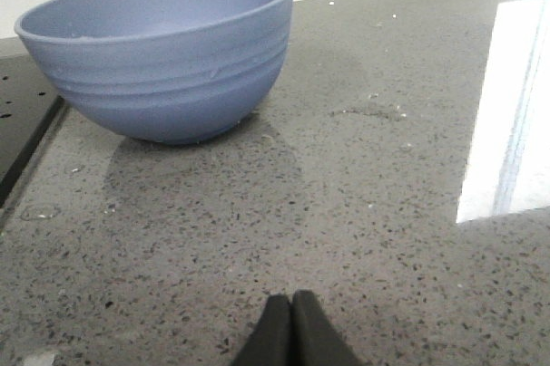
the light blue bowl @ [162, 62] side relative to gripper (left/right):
left
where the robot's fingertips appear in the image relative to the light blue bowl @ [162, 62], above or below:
below
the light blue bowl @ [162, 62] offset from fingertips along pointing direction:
11.0 cm
